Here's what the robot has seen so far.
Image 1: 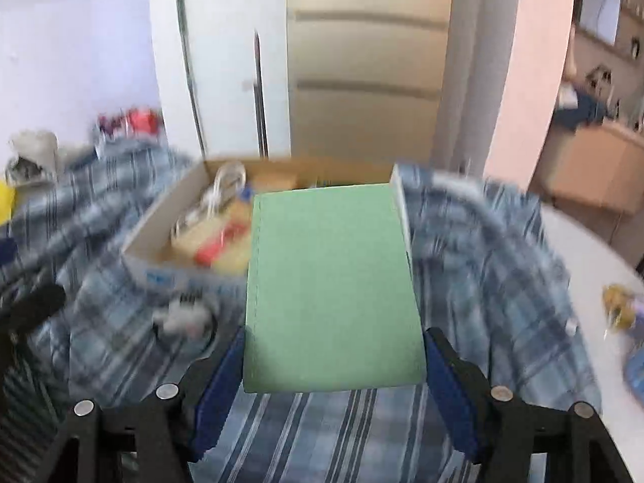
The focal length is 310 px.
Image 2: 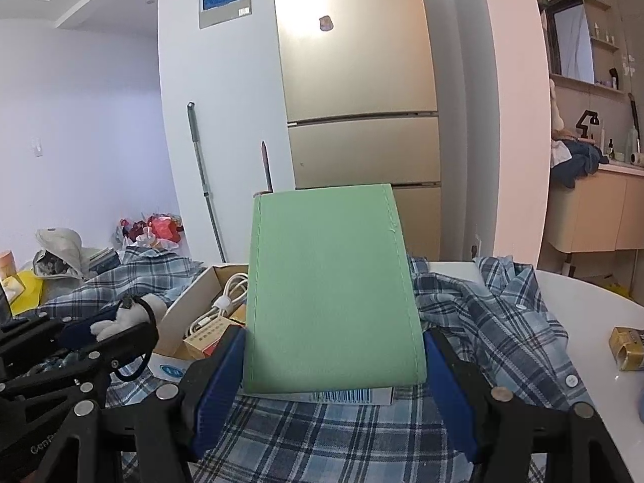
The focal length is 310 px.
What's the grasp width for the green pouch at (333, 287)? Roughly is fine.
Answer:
About 7 centimetres
